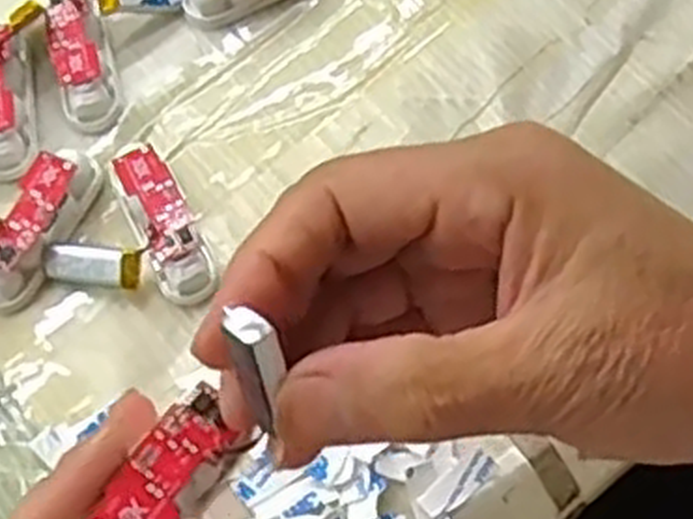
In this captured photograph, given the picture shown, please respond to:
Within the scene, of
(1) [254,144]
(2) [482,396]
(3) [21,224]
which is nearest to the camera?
(2) [482,396]

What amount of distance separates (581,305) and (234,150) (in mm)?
198

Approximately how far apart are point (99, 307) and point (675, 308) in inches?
8.26

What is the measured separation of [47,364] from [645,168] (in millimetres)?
221

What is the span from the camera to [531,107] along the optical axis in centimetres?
38.7

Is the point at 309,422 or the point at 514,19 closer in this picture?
the point at 309,422

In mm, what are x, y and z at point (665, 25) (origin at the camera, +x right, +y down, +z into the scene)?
(123, -91, 402)

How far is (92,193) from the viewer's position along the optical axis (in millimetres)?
371

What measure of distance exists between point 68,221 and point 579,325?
214 millimetres

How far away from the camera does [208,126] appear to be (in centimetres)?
38.4

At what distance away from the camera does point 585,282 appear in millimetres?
212

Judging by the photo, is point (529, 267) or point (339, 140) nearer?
point (529, 267)

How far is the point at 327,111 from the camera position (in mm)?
388

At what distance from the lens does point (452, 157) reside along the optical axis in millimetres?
220

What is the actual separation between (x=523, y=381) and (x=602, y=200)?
42 mm

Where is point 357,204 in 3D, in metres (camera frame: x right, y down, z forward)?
(0.002, -0.012, 0.219)

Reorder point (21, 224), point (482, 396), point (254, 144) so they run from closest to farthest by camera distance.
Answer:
point (482, 396)
point (21, 224)
point (254, 144)

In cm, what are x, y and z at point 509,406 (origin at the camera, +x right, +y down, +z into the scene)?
(3.2, 2.9, 20.6)

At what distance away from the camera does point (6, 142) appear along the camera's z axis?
1.205 feet

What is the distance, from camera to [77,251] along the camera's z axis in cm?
35.4

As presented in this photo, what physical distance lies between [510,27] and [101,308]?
18.7cm

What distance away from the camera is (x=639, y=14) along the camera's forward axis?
1.328 ft

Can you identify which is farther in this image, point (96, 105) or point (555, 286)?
point (96, 105)
